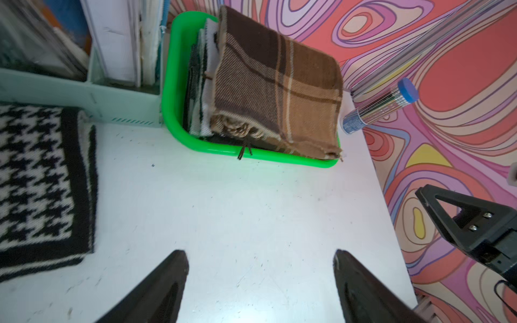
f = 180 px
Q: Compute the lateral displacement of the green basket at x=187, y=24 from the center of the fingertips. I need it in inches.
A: left by 5.1in
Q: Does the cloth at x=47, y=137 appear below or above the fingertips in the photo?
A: above
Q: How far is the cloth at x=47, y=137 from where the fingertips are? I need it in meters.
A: 0.297m
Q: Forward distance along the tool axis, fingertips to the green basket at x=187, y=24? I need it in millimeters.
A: 334mm
